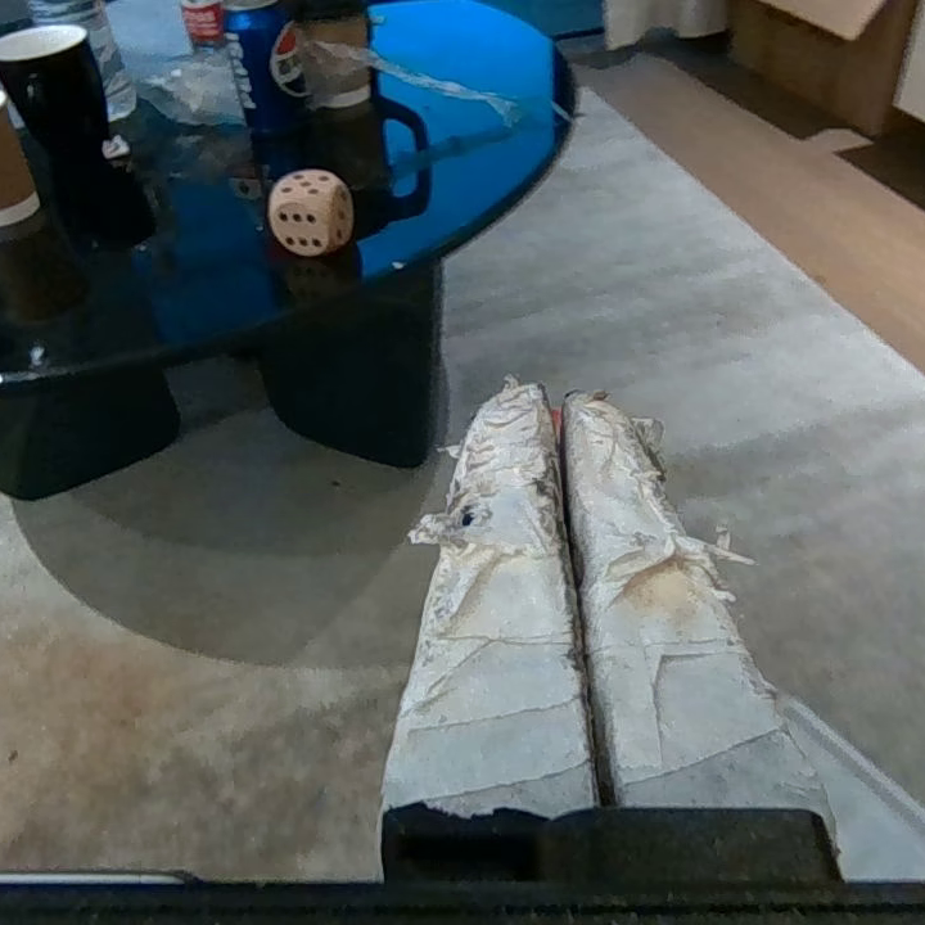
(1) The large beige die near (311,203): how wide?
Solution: 6.4 centimeters
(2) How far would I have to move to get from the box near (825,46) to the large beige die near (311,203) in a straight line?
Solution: 153.7 centimeters
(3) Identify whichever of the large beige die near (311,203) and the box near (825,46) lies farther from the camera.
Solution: The box
